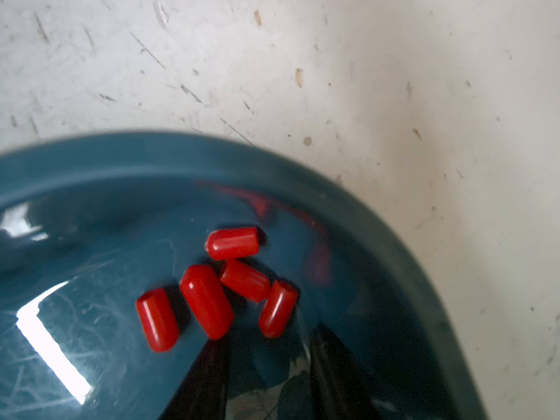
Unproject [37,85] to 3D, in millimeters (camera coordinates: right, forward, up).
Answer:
(-79, 80, 38)

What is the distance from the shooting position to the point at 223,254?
0.095 metres

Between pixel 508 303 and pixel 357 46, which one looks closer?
pixel 357 46

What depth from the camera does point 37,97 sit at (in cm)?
8.0

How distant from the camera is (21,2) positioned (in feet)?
0.254

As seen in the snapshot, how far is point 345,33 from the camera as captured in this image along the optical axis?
113 mm

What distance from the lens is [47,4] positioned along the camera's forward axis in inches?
3.14

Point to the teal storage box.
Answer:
(125,150)

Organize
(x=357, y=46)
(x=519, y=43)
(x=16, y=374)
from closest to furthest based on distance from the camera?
(x=16, y=374) → (x=357, y=46) → (x=519, y=43)

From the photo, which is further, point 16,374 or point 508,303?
point 508,303

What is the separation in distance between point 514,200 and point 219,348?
6.20 inches

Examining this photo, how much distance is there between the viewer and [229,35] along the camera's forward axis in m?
0.098

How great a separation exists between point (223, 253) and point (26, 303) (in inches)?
2.51

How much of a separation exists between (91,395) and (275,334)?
6.5cm

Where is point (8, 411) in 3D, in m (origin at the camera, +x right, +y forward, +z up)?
(-0.086, 0.081, -0.060)

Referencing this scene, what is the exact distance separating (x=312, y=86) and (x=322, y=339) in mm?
89

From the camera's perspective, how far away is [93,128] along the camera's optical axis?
0.280 ft

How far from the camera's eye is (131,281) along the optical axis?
9.0 centimetres
